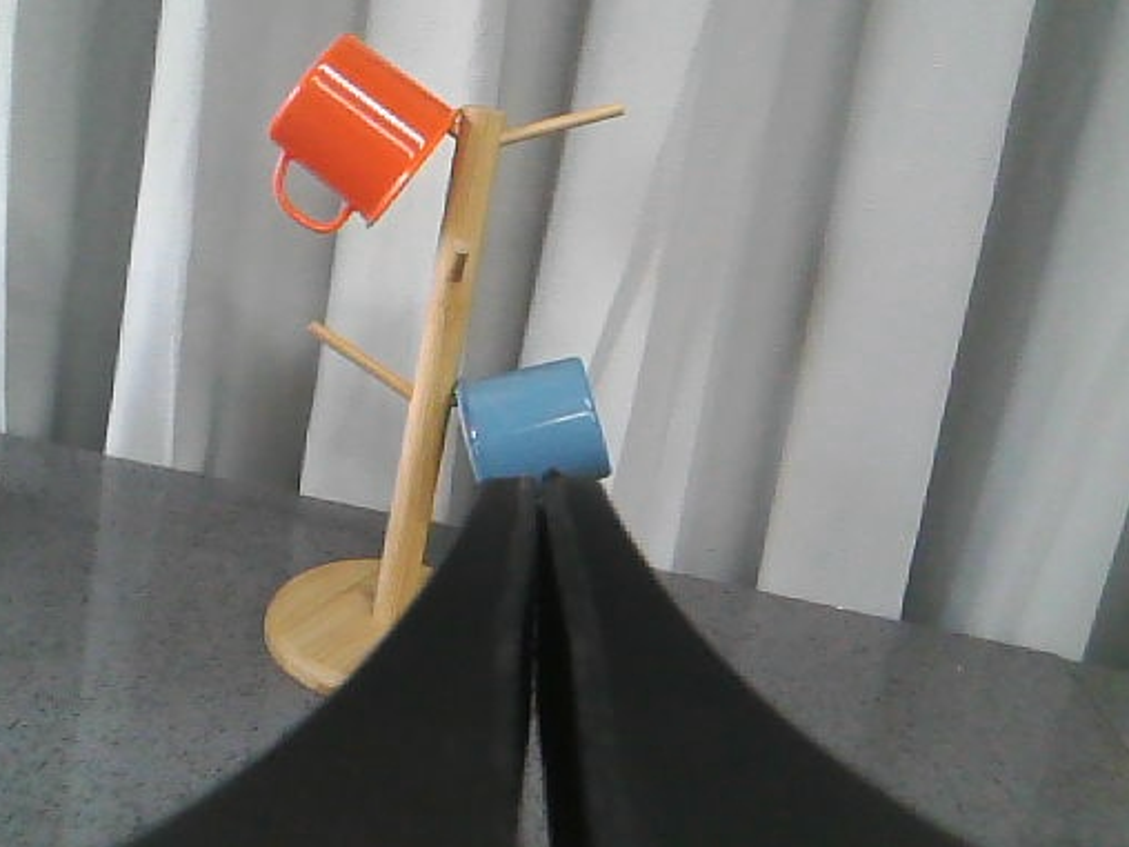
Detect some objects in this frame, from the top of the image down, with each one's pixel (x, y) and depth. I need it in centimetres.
red mug: [354, 118], 51.8 cm
blue mug: [534, 421], 54.9 cm
wooden mug tree: [325, 621], 58.1 cm

